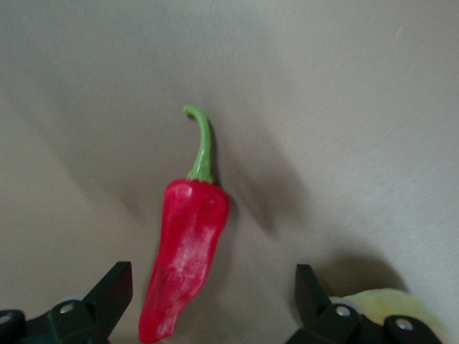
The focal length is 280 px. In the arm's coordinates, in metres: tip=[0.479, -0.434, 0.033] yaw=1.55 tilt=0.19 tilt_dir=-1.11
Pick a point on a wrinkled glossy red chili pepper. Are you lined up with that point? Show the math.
Wrinkled glossy red chili pepper: pixel (184, 259)
Where the gripper would land: (225, 253)
Offset right in the image ≈ -0.018 m
Offset up in the image ≈ 0.011 m (measured in the arm's xy plane; from this camera angle, the point appears below the landing spot)
Image right, in the arm's axes = (cos(yaw), sin(yaw)) = (cos(1.55), sin(1.55)) = (0.021, 1.000)
Image up, in the arm's axes = (-sin(yaw), cos(yaw)) = (-1.000, 0.021)
Move = offset right × image right + offset up × image up = -0.018 × (0.021, 1.000) + 0.011 × (-1.000, 0.021) = (-0.011, -0.018) m
Goal = tip + move = (0.479, -0.434) + (-0.011, -0.018) = (0.468, -0.452) m
Distance to move = √((-0.011)² + (-0.018)²) = 0.021 m
Lined up (within 0.02 m)? 0.021 ≥ 0.02, so no
